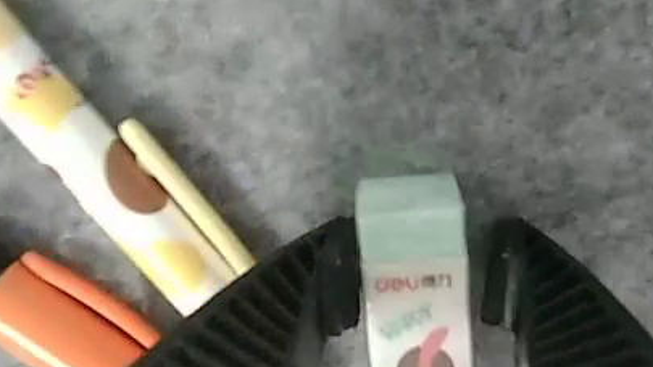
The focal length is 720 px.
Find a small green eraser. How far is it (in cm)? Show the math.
Location: (408, 214)
Opposite edges: (369, 349), (471, 341)
Span in pixels = √((471 - 369)² + (349 - 341)²) = 102 px
Physical span ≈ 1.6 cm
Depth = focal length × physical span / span in pixels = 720 × 1.6 / 102 = 11.3 cm
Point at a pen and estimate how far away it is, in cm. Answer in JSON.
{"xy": [28, 303], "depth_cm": 11.7}
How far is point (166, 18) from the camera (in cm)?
11.1
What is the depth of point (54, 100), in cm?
10.6
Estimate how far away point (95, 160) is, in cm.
10.8
